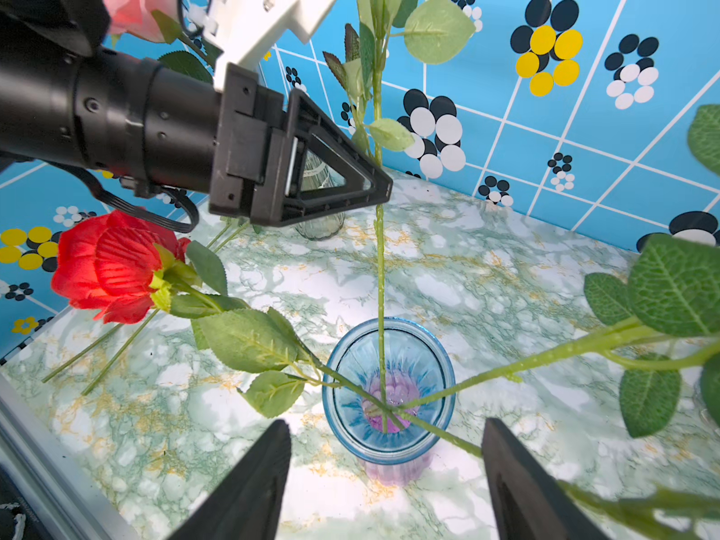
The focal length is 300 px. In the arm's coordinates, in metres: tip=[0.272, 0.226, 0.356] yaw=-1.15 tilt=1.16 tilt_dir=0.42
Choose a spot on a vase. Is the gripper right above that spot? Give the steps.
Vase: pixel (393, 454)
Where the gripper would land: (383, 507)
Gap right in the image ≈ 0.007 m
Gap up in the image ≈ 0.016 m
Image right, in the arm's axes = (cos(yaw), sin(yaw)) = (cos(-1.15), sin(-1.15)) = (0.408, -0.913)
Image up, in the arm's axes = (-sin(yaw), cos(yaw)) = (0.913, 0.408)
Move = gap right · image right + gap up · image up = 0.007 · (0.408, -0.913) + 0.016 · (0.913, 0.408) = (0.017, 0.000) m
Target = tip + move = (0.272, 0.226) + (0.017, 0.000) = (0.289, 0.226) m
Distance to move = √(0.017² + 0.000²) = 0.017 m
Lined up (within 0.02 m)? 0.017 < 0.02, so yes
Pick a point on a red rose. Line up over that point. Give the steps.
Red rose: pixel (110, 263)
Where the gripper would land: (383, 507)
Gap right in the image ≈ -0.173 m
Gap up in the image ≈ 0.100 m
Image right, in the arm's axes = (cos(yaw), sin(yaw)) = (cos(-1.15), sin(-1.15)) = (0.408, -0.913)
Image up, in the arm's axes = (-sin(yaw), cos(yaw)) = (0.913, 0.408)
Move = gap right · image right + gap up · image up = -0.173 · (0.408, -0.913) + 0.100 · (0.913, 0.408) = (0.021, 0.199) m
Target = tip + move = (0.272, 0.226) + (0.021, 0.199) = (0.293, 0.425) m
Distance to move = √(0.021² + 0.199²) = 0.200 m
Lined up already (within 0.02 m)? 0.200 ≥ 0.02, so no
